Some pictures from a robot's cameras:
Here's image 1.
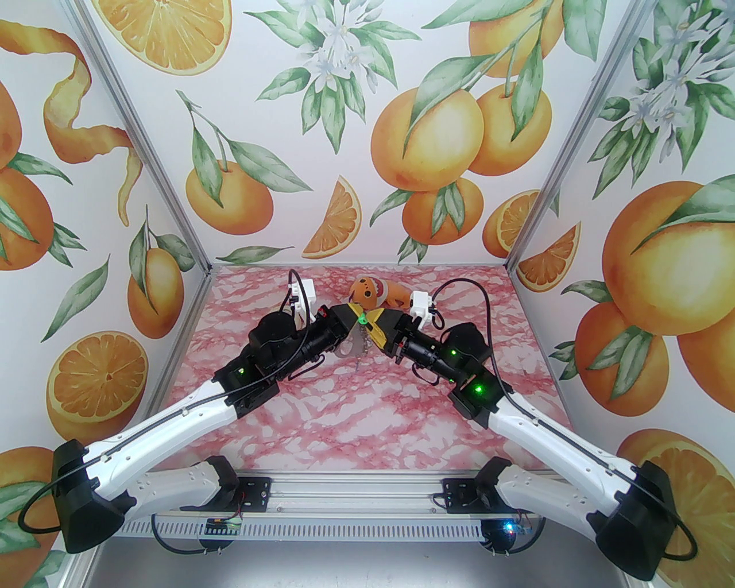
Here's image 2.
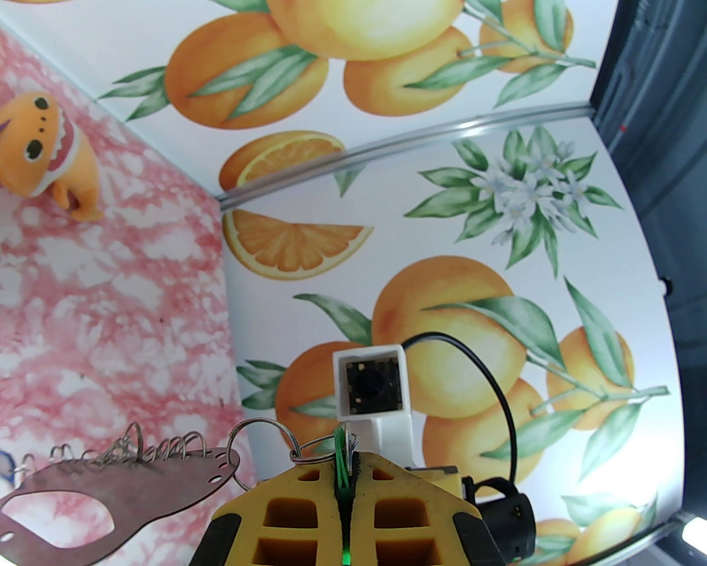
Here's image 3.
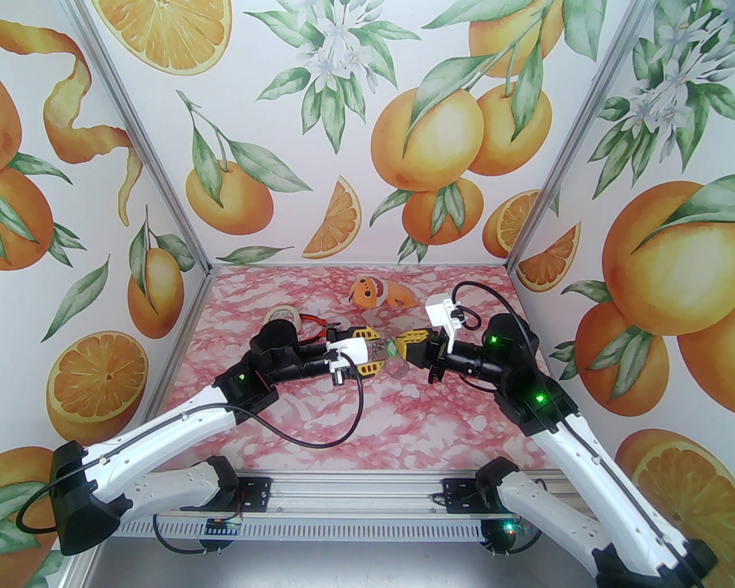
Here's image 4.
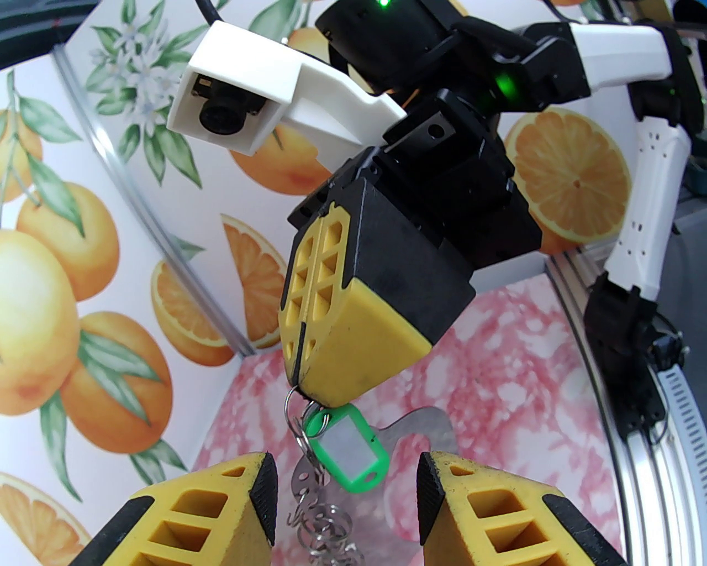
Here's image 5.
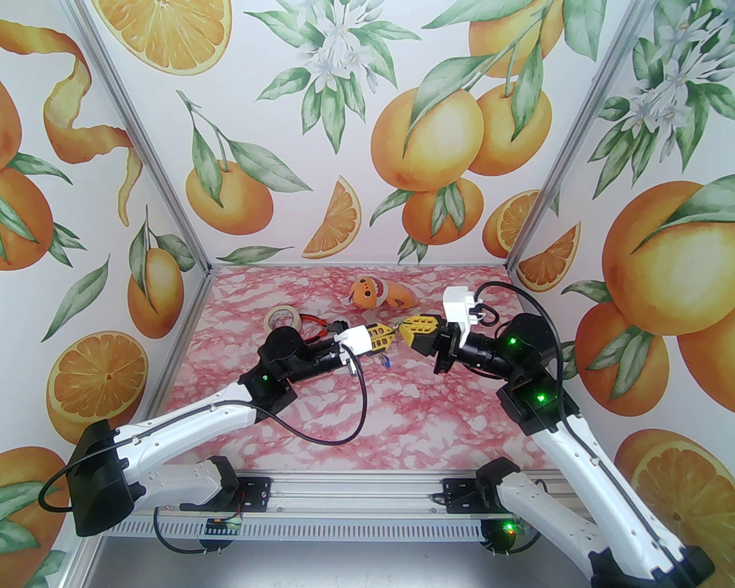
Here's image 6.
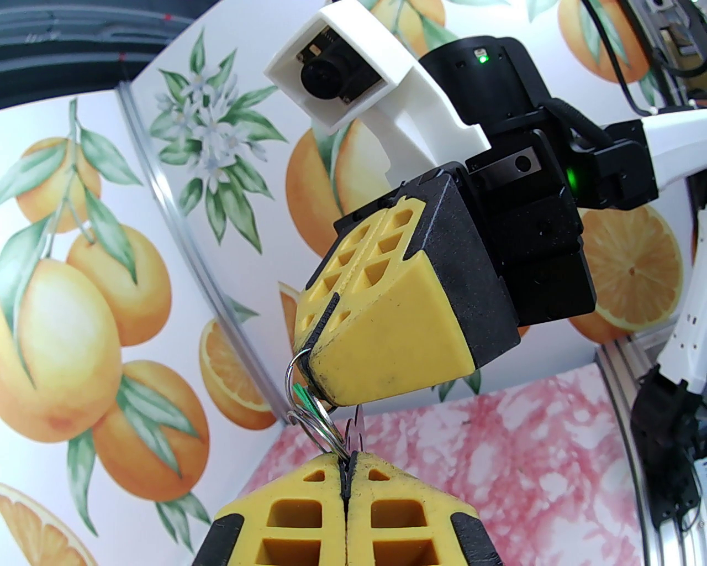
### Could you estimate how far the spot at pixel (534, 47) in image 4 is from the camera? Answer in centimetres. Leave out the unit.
14.7

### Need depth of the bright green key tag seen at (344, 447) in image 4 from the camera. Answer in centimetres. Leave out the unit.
11.8

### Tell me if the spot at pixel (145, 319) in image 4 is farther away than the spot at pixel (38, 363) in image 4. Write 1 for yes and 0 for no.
1

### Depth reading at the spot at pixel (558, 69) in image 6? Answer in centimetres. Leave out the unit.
43.2

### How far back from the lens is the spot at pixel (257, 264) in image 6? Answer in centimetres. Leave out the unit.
75.4

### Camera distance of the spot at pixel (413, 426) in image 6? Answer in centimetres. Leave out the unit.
65.3

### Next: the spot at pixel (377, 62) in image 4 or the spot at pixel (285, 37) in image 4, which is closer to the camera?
spot at pixel (377, 62) in image 4

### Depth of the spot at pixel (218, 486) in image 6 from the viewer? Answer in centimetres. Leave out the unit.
64.9

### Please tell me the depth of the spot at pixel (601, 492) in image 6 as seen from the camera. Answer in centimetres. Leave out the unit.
31.9

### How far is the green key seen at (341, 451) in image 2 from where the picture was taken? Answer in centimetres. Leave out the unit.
8.3

